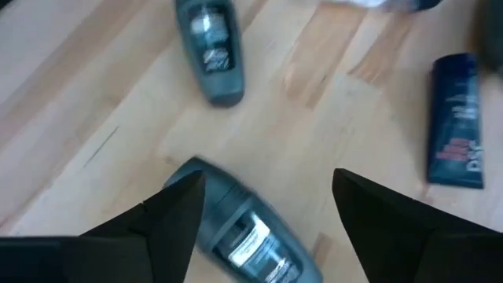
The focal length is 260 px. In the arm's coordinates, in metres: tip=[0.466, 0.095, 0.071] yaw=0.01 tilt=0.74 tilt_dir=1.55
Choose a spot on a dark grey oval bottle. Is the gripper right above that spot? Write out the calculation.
Dark grey oval bottle: pixel (244, 235)
Where the gripper would land: (266, 199)
Offset right in the picture ~ -0.012 m
Offset up in the picture ~ -0.020 m
Picture right, in the arm's axes = (cos(yaw), sin(yaw)) = (cos(0.01), sin(0.01)) = (1.000, 0.010)
Picture up, in the arm's axes = (-sin(yaw), cos(yaw)) = (-0.010, 1.000)
Move = offset right * picture right + offset up * picture up = -0.012 * (1.000, 0.010) + (-0.020) * (-0.010, 1.000) = (-0.012, -0.020) m
New position = tip + move = (0.466, 0.095) + (-0.012, -0.020) = (0.454, 0.075) m
Length of the move = sqrt((-0.012)**2 + (-0.020)**2) = 0.023 m
Lined up (within 0.02 m)? 0.023 >= 0.02, so no
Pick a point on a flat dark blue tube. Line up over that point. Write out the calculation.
Flat dark blue tube: pixel (455, 119)
Where the gripper would land: (266, 199)
Offset right in the picture ~ 0.148 m
Offset up in the picture ~ 0.063 m
Picture right, in the arm's axes = (cos(yaw), sin(yaw)) = (cos(0.01), sin(0.01)) = (1.000, 0.010)
Picture up, in the arm's axes = (-sin(yaw), cos(yaw)) = (-0.010, 1.000)
Move = offset right * picture right + offset up * picture up = 0.148 * (1.000, 0.010) + 0.063 * (-0.010, 1.000) = (0.147, 0.064) m
New position = tip + move = (0.466, 0.095) + (0.147, 0.064) = (0.613, 0.159) m
Length of the move = sqrt(0.147**2 + 0.064**2) = 0.160 m
Lined up before the move (within 0.02 m)? 0.160 >= 0.02, so no
